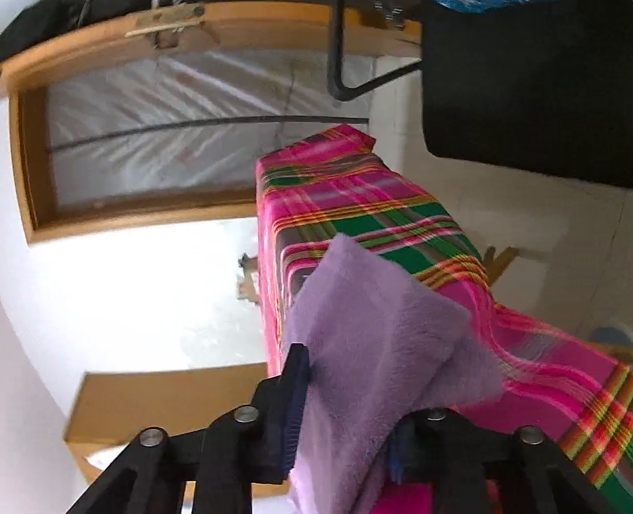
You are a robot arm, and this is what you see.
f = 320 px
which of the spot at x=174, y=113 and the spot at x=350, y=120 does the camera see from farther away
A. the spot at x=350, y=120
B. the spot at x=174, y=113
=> A. the spot at x=350, y=120
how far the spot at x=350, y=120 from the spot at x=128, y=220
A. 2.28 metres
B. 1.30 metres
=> B. 1.30 metres
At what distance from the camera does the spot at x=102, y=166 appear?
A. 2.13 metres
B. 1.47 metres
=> B. 1.47 metres
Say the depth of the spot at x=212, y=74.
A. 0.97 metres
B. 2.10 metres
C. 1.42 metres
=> C. 1.42 metres
